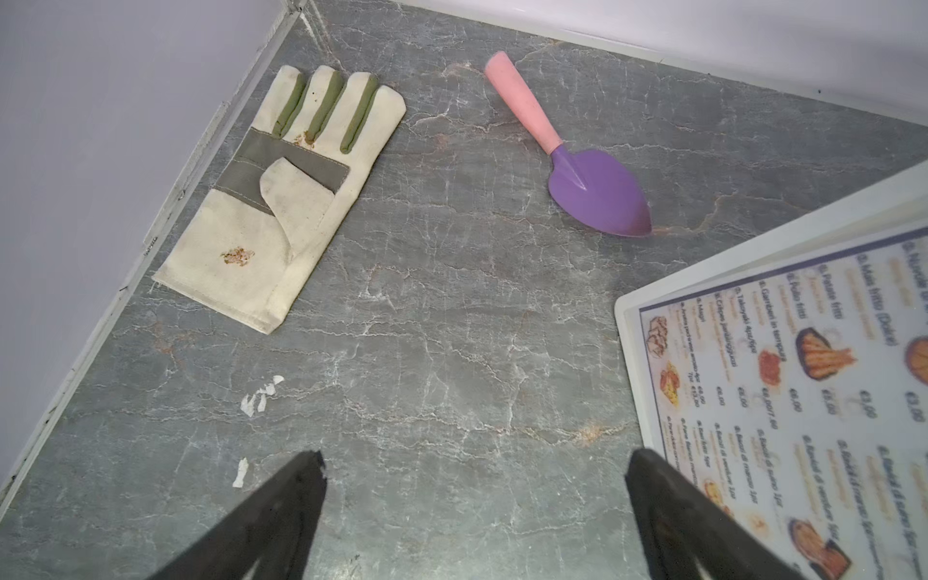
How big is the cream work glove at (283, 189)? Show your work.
Real size ≈ 25.6 cm
Edge pixels: (212, 308), (354, 73)
Apparent size = sqrt((354 - 212)^2 + (308 - 73)^2) = 275 px
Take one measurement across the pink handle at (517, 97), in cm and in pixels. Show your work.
Real size ≈ 10.1 cm
Edge pixels: (491, 57), (553, 150)
Apparent size = sqrt((553 - 491)^2 + (150 - 57)^2) = 112 px
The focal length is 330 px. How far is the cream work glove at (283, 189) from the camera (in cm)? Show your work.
Depth = focal length * real size / apparent size = 330 * 25.6 / 275 = 30.7 cm
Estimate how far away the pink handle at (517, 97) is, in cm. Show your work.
Depth = focal length * real size / apparent size = 330 * 10.1 / 112 = 29.8 cm
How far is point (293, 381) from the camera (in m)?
0.272
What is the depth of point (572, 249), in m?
0.296
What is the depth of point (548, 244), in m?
0.298
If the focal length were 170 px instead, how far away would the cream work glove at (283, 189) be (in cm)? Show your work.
Depth = focal length * real size / apparent size = 170 * 25.6 / 275 = 15.8 cm
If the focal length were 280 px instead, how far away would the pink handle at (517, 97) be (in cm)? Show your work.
Depth = focal length * real size / apparent size = 280 * 10.1 / 112 = 25.2 cm
